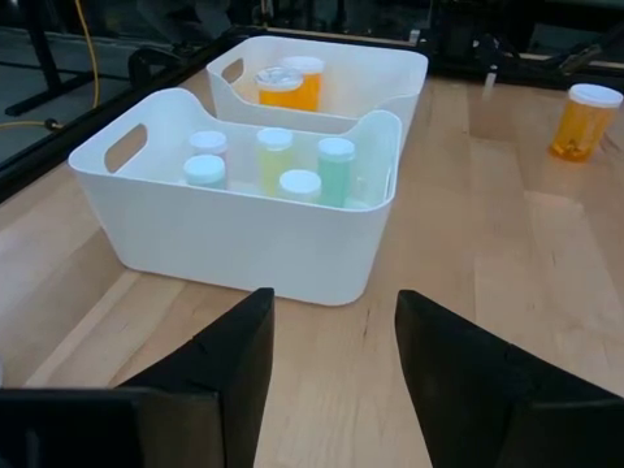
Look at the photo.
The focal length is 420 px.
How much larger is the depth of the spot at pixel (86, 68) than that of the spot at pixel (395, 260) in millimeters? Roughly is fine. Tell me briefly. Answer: About 2451 mm further away.
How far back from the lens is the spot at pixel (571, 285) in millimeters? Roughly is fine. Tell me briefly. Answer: The camera is 296 mm from the spot at pixel (571, 285).
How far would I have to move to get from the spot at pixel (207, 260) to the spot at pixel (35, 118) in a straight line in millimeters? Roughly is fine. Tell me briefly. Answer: I get 2447 mm.
